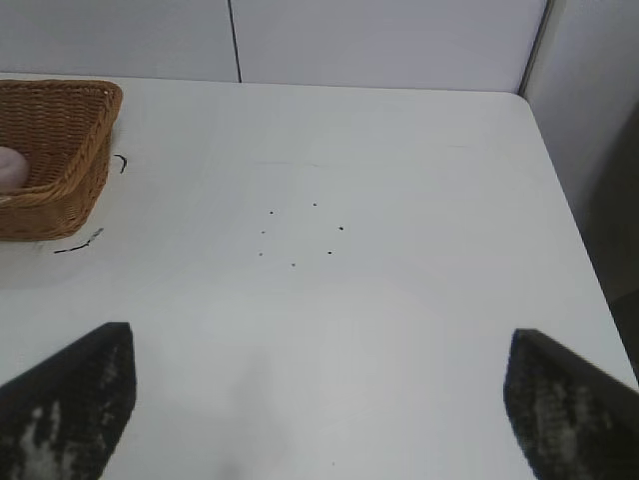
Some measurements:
### depth of pixel (601,358)
Use mm. Return JSON.
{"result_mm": 418}

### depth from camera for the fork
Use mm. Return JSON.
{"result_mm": null}

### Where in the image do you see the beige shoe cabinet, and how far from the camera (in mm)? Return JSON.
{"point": null, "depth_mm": null}

### Where in the image do you see the basket, and how far from the camera (in mm)? Return JSON.
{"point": [61, 189], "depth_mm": 451}

